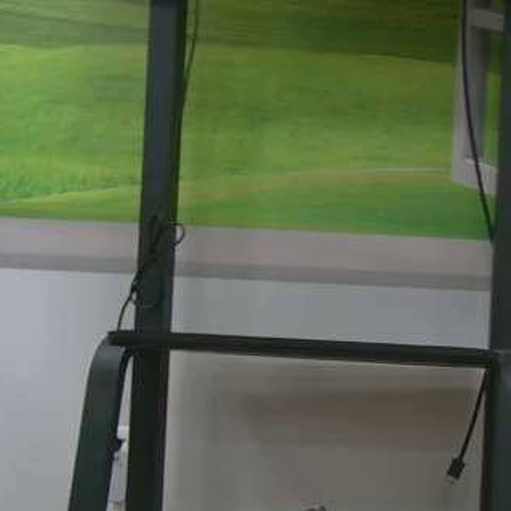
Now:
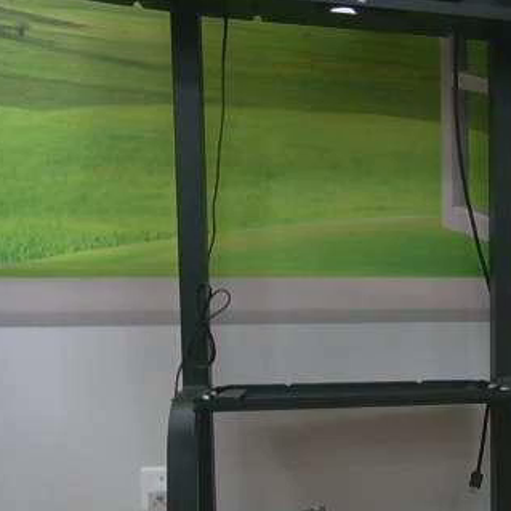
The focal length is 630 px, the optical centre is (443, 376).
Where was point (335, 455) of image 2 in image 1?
[309, 432]
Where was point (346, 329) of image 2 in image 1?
[332, 290]
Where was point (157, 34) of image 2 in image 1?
out of view
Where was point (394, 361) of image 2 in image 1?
[384, 330]
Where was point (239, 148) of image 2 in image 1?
[233, 89]
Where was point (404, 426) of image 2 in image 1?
[390, 406]
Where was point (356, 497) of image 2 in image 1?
[329, 483]
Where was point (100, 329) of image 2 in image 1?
[76, 274]
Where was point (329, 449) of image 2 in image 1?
[303, 424]
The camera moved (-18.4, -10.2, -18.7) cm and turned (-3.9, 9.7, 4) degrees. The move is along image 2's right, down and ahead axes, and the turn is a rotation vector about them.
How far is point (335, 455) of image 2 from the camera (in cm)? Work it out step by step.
Match in image 1: (309, 432)
Lens distortion: small
With the camera's turn undone = (309, 432) rotated by (3.9, -9.7, -4) degrees = (196, 404)
Parallax in x = 196 - 335 = -139 px
Pixels from centre = 196 - 443 = -247 px
Depth = (focal length * move right - pixels from centre * move ahead) / parallax = (630 * (-18.4) - (-247) * (-18.7)) / (-139) = (-11592 - 4618.9) / (-139) = -16210.9 / (-139) = 116.6 cm
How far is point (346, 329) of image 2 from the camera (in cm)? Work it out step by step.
Match in image 1: (332, 290)
Lens distortion: small
With the camera's turn undone = (332, 290) rotated by (3.9, -9.7, -4) degrees = (208, 253)
Parallax in x = 208 - 346 = -138 px
Pixels from centre = 208 - 443 = -235 px
Depth = (focal length * move right - pixels from centre * move ahead) / parallax = (630 * (-18.4) - (-235) * (-18.7)) / (-138) = (-11592 - 4394.5) / (-138) = -15986.5 / (-138) = 115.8 cm
